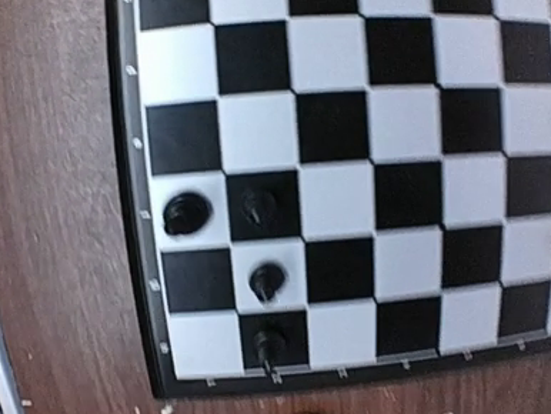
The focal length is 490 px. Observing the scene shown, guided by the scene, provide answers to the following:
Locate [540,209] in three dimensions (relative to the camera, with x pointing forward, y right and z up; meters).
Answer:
(0.211, 0.128, -0.001)

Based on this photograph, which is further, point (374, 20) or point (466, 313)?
point (466, 313)

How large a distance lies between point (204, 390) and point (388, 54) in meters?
0.18

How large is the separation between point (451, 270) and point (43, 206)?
0.650ft

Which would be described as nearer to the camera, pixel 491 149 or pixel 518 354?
pixel 491 149

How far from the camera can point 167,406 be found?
241 millimetres

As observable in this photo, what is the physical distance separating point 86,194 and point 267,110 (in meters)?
0.10

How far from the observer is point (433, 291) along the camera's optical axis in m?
0.22

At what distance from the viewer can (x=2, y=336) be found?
0.757 feet

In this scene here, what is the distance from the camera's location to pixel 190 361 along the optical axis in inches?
8.61

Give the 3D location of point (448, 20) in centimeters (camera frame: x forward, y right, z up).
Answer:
(19.4, 7.7, 8.2)

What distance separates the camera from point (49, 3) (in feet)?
0.66

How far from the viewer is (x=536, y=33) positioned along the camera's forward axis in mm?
196

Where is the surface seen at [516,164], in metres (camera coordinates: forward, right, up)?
(0.207, 0.112, 0.020)

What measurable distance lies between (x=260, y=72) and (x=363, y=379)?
0.15 metres

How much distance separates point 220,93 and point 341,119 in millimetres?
52

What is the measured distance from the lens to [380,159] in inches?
8.03

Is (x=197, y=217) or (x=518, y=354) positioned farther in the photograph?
(x=518, y=354)

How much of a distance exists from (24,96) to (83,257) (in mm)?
84

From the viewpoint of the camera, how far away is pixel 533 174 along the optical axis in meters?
0.21

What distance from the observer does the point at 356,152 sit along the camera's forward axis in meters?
0.20
